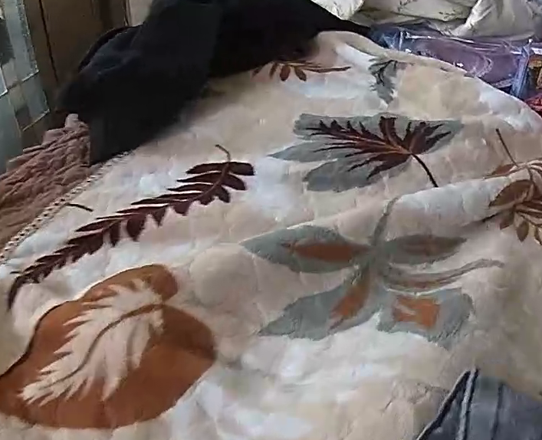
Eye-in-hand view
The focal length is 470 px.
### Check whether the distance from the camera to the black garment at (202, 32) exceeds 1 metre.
no

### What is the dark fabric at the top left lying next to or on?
The leaf-patterned blanket

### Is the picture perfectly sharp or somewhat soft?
Somewhat soft

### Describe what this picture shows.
A cream blanket with brown, maroon and grey leaf designs is spread out, with dark fabric at the top left and other fabrics and plastic-wrapped items around it.

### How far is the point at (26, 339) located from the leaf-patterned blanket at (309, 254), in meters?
~0.196 metres

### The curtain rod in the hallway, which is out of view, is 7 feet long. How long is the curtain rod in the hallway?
The curtain rod in the hallway is 7 feet long.

